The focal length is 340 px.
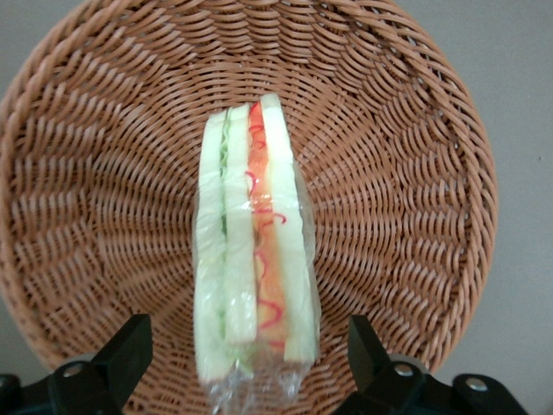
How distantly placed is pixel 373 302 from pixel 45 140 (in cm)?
23.7

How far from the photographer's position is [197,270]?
14.2cm

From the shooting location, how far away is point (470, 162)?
18.4 centimetres

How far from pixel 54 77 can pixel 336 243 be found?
0.637ft

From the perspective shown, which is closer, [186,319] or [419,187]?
[419,187]

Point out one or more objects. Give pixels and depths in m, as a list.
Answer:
- sandwich [253, 259]: 0.140 m

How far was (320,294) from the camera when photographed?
0.795 feet

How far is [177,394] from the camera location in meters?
0.230

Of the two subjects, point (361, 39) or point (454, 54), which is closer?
point (361, 39)

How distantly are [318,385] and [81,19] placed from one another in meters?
0.260

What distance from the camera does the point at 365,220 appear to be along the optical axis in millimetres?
233

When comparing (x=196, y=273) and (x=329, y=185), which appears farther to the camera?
(x=329, y=185)

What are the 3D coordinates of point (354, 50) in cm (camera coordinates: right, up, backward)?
(4.4, 8.9, -19.4)

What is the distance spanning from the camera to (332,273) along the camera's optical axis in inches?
9.47

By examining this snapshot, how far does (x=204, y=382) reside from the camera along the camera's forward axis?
12.4 cm

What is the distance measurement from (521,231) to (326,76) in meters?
0.186

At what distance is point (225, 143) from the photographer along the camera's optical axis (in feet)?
0.579

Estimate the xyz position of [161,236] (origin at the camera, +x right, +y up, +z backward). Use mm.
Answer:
(-80, -21, -236)
